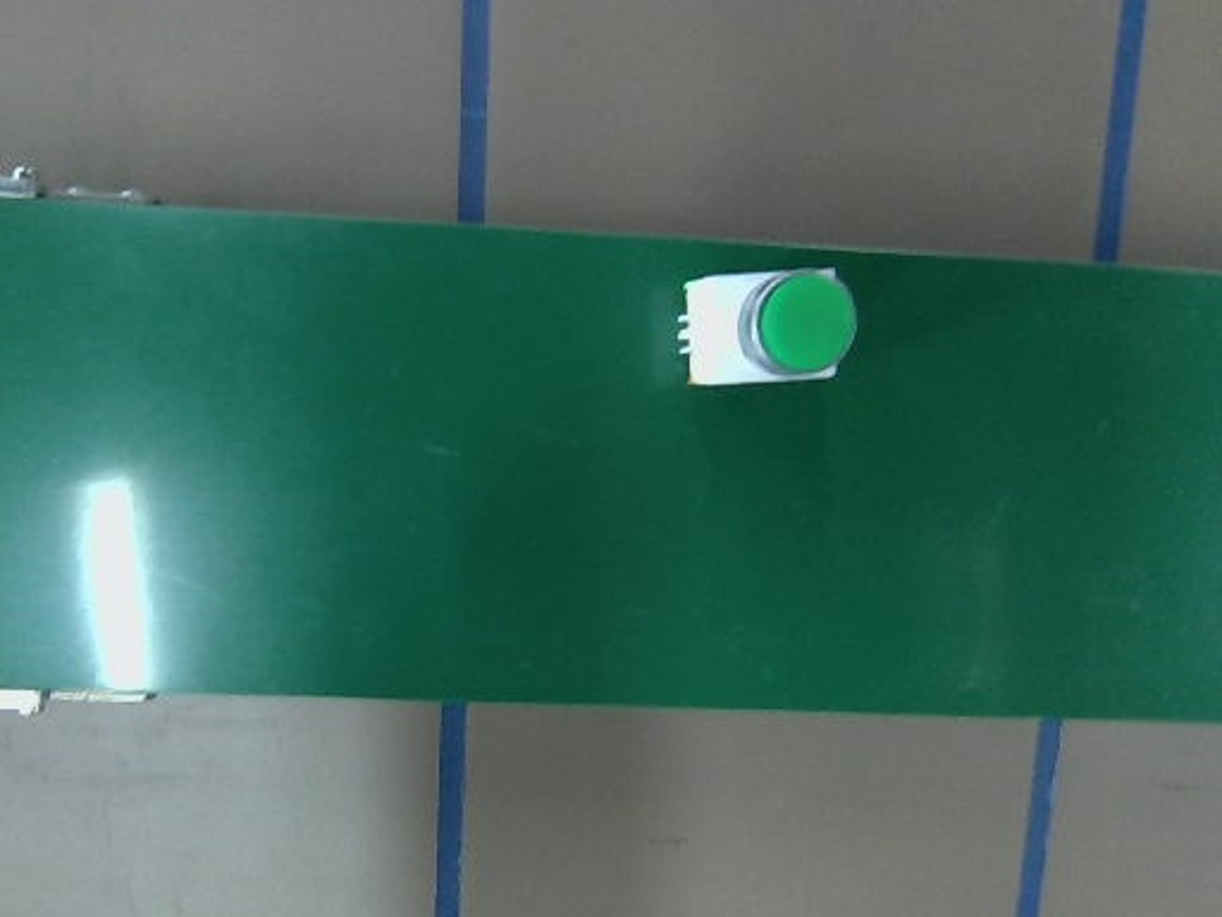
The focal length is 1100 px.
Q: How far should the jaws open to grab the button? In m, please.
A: 0.029 m
